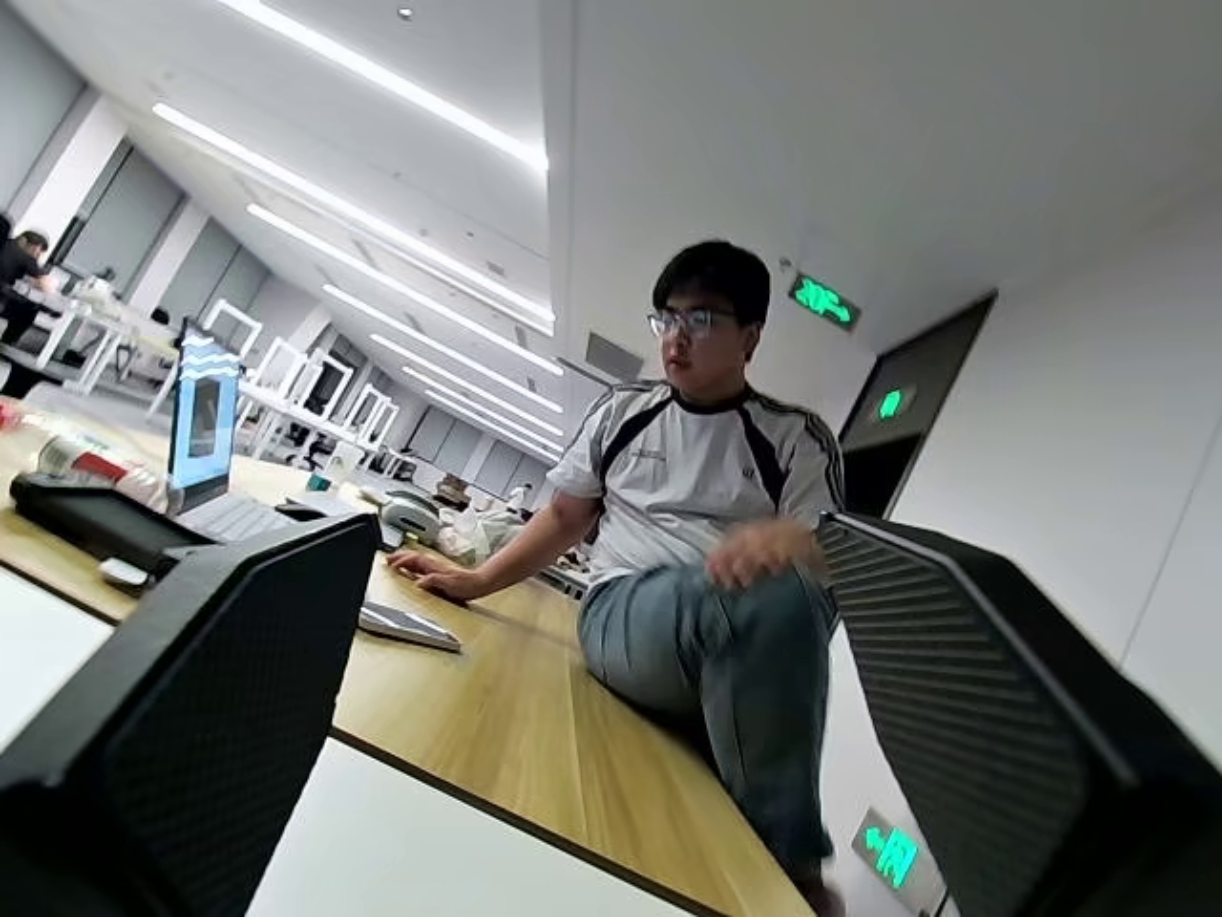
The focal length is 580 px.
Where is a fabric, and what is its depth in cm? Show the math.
Pixel: (676, 469)
Edge pixels: (569, 493), (833, 437)
Span in the image = sqrt((833 - 569)**2 + (493 - 437)**2) = 270 px
True span ~ 51.9 cm
Depth = focal length * true span / span in the image = 580 * 51.9 / 270 = 111.5 cm
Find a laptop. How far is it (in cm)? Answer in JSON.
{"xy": [218, 405], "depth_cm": 82.4}
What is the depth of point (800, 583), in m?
0.754
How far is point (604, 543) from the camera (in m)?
1.149
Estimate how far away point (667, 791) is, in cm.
65.6
